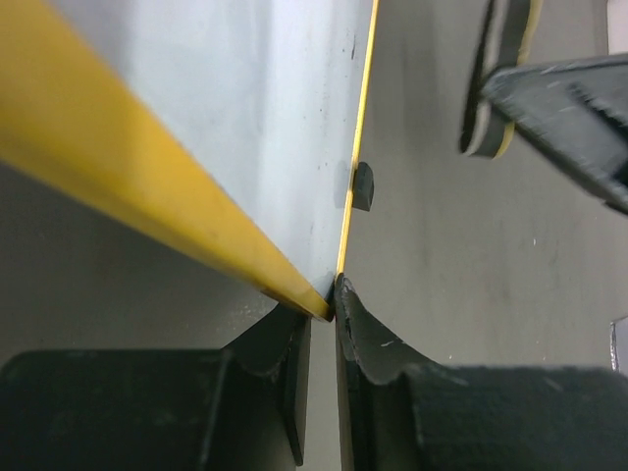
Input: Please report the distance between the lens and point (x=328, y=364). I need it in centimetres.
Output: 19.4
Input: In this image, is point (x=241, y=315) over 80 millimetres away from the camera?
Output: yes
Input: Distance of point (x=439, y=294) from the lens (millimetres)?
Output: 252
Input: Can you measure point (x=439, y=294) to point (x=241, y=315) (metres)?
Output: 0.142
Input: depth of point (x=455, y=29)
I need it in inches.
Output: 10.8
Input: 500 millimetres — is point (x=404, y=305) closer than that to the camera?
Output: yes
